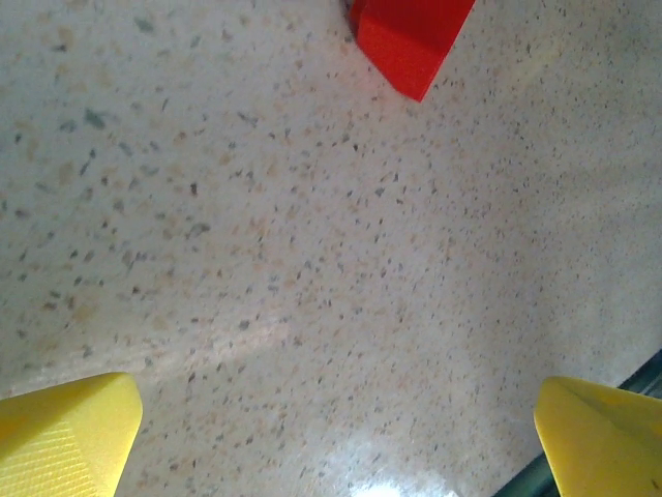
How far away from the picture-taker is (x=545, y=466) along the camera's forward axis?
0.34 meters

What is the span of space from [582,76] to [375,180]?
0.16m

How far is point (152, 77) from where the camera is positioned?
10.2cm

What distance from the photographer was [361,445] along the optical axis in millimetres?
187

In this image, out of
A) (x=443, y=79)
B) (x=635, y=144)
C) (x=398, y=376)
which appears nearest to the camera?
(x=443, y=79)

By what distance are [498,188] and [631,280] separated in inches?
9.81

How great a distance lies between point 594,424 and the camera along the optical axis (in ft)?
0.24

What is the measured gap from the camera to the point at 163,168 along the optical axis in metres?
0.11

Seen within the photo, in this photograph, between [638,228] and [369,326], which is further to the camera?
[638,228]

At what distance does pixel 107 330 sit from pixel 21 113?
0.06 meters

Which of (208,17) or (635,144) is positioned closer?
(208,17)

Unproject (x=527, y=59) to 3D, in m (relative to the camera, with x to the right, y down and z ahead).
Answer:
(0.094, -0.091, 0.192)

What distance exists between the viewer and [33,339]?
101 millimetres

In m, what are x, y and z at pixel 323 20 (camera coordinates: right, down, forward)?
(-0.002, -0.072, 0.126)

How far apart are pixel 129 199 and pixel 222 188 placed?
1.01 inches

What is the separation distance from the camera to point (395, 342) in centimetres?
18.4

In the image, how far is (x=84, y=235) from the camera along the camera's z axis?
0.10 metres

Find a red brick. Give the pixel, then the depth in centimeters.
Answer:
[409,40], 12.1 centimeters
